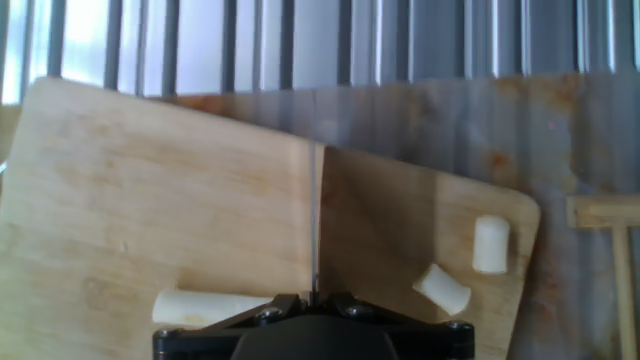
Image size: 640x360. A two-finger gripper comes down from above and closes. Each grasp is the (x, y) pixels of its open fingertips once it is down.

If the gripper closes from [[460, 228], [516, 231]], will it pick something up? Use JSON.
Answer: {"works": true}

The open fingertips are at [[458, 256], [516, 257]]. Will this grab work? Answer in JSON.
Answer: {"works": true}

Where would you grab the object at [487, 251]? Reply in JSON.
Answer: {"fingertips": [[455, 241], [520, 246]]}

